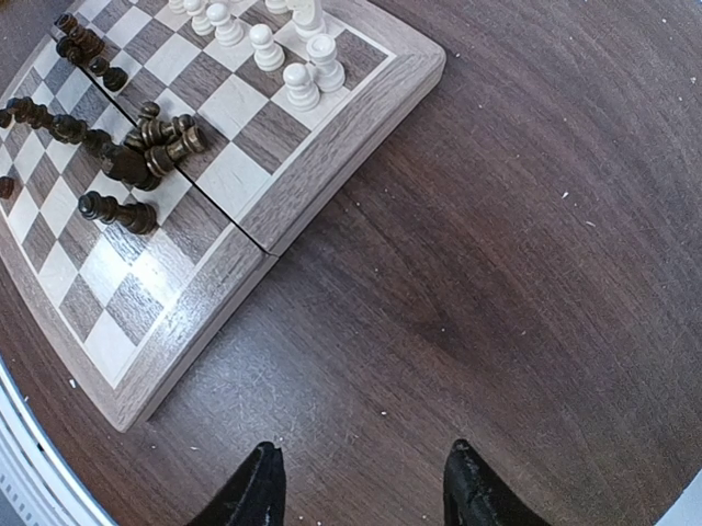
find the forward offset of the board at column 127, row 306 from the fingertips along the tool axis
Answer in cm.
About 8.7 cm.
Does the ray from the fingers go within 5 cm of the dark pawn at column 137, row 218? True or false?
false
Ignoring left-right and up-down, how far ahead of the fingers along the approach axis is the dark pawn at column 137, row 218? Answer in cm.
9.5 cm more.
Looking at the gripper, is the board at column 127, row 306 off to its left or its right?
Confirmed: left.
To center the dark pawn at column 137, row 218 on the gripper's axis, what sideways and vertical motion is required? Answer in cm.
Move 11.1 cm to the left and 4.1 cm up.
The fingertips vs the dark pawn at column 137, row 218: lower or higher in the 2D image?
The fingertips are lower in the 2D image.
